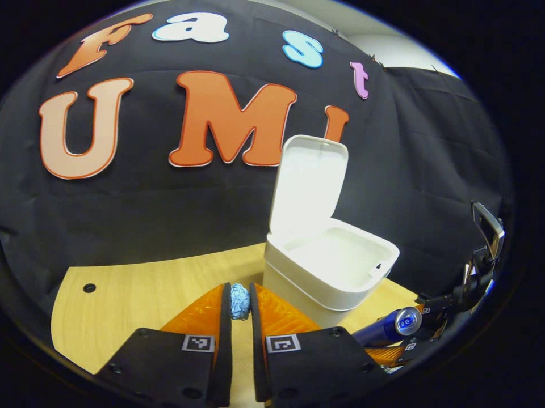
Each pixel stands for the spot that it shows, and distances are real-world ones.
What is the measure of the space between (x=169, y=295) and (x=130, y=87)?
26.13 inches

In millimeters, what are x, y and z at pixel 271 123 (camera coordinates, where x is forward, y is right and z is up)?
(526, 5, 290)

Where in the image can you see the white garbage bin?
[324, 272]

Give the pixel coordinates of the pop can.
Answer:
(386, 327)

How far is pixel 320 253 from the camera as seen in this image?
0.415 meters

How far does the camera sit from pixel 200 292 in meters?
0.459

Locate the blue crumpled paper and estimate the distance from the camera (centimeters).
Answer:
[239, 301], 11.2 centimeters

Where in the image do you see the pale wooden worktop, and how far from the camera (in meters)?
[131, 289], 0.376 meters

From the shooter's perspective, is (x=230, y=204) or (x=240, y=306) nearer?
(x=240, y=306)

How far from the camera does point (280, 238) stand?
323 mm

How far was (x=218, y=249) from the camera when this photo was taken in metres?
0.640

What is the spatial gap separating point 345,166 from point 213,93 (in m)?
0.387

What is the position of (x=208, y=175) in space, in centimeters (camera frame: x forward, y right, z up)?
(48.9, -18.2, 9.5)

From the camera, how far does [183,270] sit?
52.8cm

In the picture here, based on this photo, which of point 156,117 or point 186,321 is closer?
point 186,321

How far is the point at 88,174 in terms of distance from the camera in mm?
271

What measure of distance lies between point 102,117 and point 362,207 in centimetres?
115.1

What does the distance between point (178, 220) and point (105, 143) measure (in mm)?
335

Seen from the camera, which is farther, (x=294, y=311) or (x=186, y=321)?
(x=294, y=311)

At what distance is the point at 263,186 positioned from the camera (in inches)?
24.48

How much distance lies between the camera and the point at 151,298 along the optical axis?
37.8 centimetres
